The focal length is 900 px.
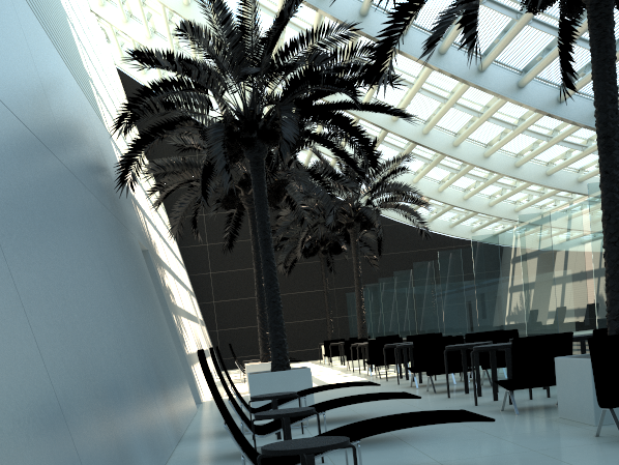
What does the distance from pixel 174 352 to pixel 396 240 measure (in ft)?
82.8

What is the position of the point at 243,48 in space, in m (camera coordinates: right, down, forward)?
(-0.99, -2.66, 14.42)

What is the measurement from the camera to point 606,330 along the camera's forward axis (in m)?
10.4

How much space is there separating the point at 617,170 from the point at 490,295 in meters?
8.10

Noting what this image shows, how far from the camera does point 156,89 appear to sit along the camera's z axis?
1481cm

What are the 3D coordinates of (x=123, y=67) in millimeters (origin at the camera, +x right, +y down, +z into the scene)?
(-7694, -6598, 39501)

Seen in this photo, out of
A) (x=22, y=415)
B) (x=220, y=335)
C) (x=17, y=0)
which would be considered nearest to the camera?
(x=22, y=415)

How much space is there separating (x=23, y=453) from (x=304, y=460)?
7.11 ft

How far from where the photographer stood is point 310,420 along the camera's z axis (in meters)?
12.1

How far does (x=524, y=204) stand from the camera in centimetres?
3272

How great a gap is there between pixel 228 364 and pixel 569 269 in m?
26.6

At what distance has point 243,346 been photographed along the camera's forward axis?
39037 mm

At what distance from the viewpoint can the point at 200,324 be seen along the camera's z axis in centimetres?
3408

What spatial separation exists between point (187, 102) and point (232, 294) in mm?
25485

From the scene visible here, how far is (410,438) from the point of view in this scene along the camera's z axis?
359 inches

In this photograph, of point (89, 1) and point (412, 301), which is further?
point (89, 1)

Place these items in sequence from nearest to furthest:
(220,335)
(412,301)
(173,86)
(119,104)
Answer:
(173,86) < (412,301) < (119,104) < (220,335)

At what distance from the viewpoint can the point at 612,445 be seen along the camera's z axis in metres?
7.32

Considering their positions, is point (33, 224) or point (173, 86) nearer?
point (33, 224)

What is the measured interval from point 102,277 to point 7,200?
3.59m

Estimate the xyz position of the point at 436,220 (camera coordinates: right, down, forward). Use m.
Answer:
(5.38, -0.45, 39.79)

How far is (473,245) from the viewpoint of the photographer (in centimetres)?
1742

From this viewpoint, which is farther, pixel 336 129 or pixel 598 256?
pixel 336 129
